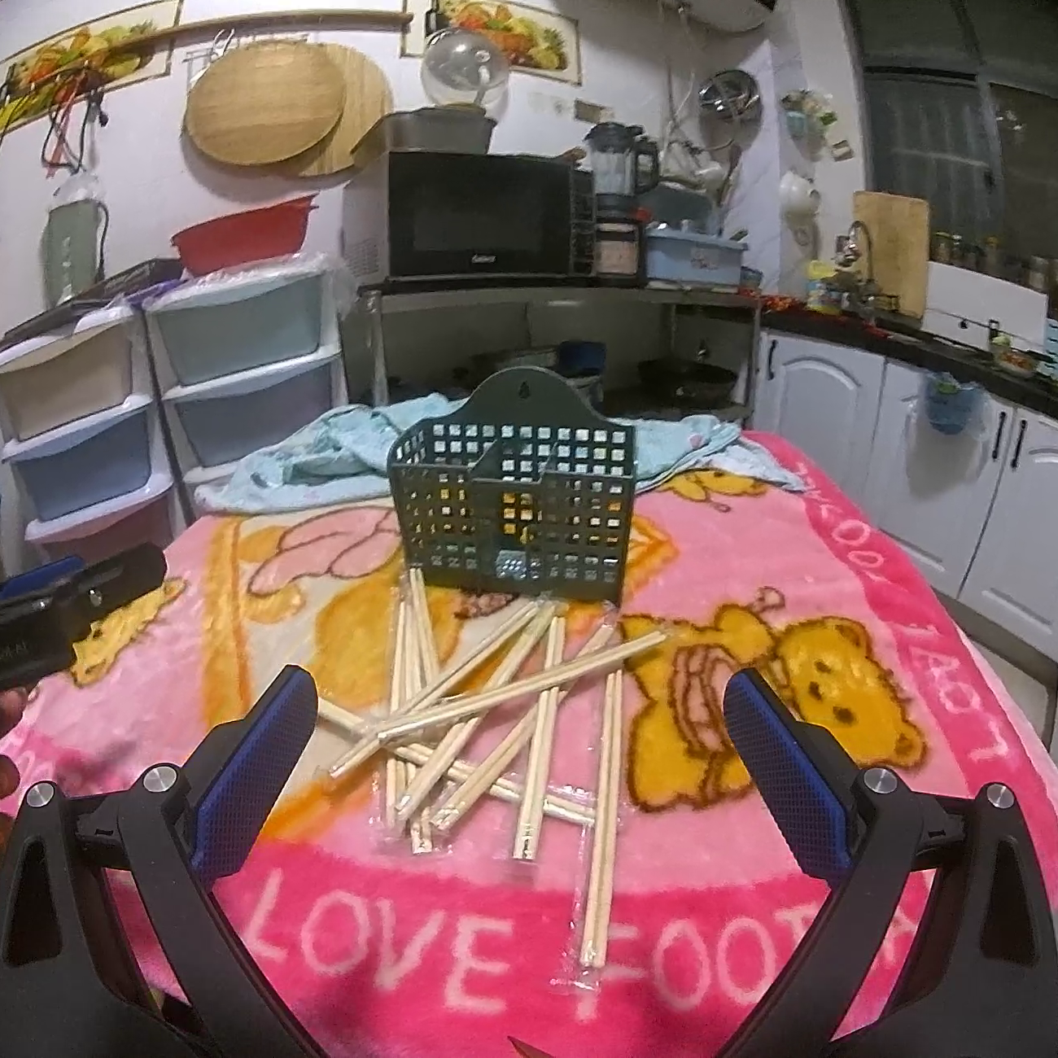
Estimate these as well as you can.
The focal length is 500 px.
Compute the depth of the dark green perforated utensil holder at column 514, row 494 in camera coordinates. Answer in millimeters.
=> 356
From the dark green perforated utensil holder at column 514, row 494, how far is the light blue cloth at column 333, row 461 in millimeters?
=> 317
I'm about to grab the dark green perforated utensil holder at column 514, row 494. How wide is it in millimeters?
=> 173
